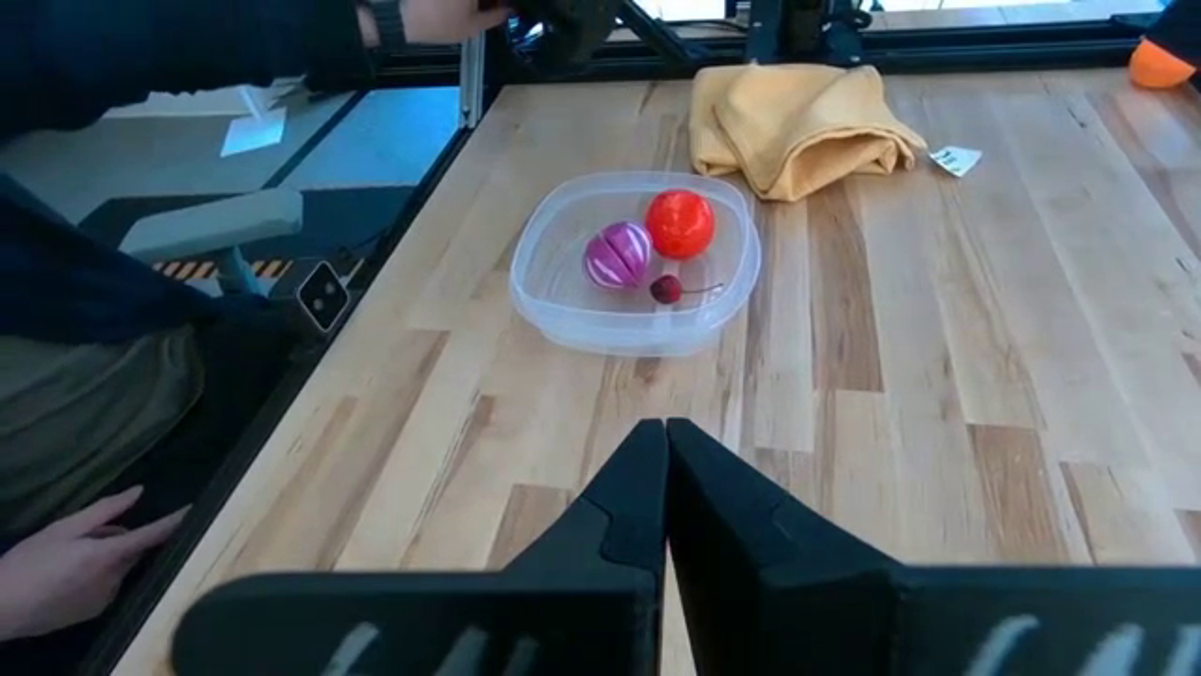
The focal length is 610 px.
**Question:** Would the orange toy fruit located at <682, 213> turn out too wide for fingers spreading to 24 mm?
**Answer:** Yes

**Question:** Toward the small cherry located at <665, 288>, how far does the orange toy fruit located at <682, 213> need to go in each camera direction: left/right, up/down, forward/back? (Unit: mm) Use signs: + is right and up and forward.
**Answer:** [-14, -58, -12]

